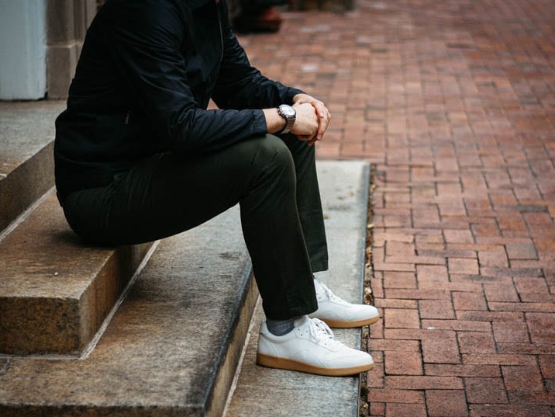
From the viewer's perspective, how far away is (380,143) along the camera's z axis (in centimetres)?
570

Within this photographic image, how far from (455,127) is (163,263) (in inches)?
134

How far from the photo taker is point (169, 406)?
2191mm

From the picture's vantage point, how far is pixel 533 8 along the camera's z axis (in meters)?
11.5

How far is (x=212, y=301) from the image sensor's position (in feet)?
9.19

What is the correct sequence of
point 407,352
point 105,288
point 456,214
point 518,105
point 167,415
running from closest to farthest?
1. point 167,415
2. point 105,288
3. point 407,352
4. point 456,214
5. point 518,105

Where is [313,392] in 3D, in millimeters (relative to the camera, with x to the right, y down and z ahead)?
(107, 546, 2593)

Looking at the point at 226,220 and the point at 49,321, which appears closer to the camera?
the point at 49,321

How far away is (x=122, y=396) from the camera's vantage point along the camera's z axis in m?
2.23

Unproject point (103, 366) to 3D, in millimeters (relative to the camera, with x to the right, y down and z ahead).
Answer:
(-475, 430, 2385)

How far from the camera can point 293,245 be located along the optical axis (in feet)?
8.30

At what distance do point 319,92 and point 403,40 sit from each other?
8.61 ft

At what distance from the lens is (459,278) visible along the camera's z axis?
12.2 feet

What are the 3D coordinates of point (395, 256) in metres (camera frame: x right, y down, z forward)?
(0.54, 0.22, 3.97)

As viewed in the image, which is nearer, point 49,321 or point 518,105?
point 49,321

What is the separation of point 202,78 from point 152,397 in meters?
1.00

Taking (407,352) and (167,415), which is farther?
(407,352)

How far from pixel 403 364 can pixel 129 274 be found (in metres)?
1.00

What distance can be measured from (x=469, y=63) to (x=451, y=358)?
548 cm

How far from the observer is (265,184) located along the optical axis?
8.11ft

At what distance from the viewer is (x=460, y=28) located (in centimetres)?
1000

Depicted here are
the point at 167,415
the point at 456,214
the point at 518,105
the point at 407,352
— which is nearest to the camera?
the point at 167,415

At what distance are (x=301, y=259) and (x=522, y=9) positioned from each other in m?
9.74
